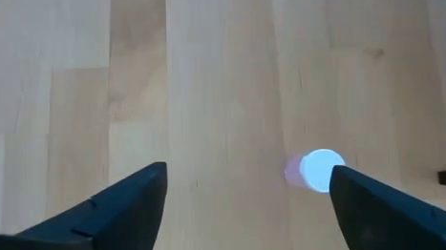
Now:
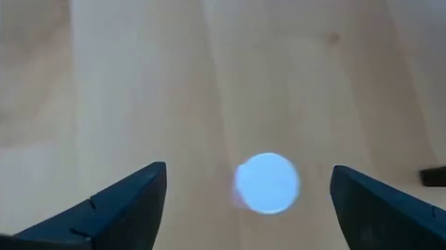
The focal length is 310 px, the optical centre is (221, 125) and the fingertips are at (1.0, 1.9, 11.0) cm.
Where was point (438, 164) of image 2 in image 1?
out of view
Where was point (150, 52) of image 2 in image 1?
[227, 53]
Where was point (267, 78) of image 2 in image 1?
[320, 84]
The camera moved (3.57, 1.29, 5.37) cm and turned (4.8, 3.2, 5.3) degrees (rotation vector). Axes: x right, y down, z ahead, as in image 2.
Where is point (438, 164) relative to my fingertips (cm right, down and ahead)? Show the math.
In image 1: out of view, so can't triangulate
Estimated depth: about 20.9 cm
Right of the camera: about 14.8 cm
Down from the camera: about 2.7 cm
From the fingertips = (right, down, depth) - fingertips = (14.8, 2.7, 20.9) - (1.0, 1.9, 11.0) = (13.8, 0.8, 9.9) cm
Between the fingers? no
